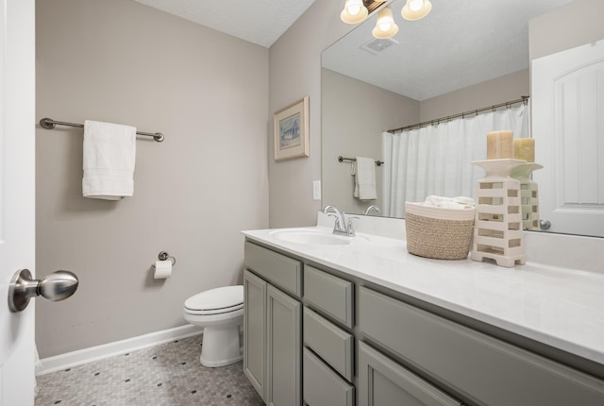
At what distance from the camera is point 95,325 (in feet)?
5.83

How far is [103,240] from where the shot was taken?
179 cm

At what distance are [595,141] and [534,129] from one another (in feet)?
0.50

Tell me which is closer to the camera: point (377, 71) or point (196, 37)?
point (377, 71)

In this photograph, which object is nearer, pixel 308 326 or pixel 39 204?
pixel 308 326

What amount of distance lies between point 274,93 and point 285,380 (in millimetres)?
2113

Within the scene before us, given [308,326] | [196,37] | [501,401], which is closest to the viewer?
[501,401]

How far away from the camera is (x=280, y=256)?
1159 millimetres

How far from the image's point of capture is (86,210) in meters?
1.73

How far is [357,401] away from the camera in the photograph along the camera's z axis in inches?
30.7

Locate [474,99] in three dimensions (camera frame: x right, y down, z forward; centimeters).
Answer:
(69, -41, 107)

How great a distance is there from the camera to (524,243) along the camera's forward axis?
853mm

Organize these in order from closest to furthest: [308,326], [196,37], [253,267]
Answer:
[308,326] → [253,267] → [196,37]

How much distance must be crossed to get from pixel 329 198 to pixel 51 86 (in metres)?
1.86

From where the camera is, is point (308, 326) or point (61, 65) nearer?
point (308, 326)

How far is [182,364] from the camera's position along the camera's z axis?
172 cm

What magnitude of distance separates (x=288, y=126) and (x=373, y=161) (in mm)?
889

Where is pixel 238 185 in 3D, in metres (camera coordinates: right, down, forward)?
(-0.55, -0.15, 2.31)

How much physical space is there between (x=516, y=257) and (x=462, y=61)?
811 millimetres

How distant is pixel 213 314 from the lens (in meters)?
1.63

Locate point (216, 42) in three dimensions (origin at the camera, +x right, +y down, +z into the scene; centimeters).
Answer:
(-70, -131, 219)

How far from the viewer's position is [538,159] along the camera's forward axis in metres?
0.88

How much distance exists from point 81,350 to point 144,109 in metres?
1.66
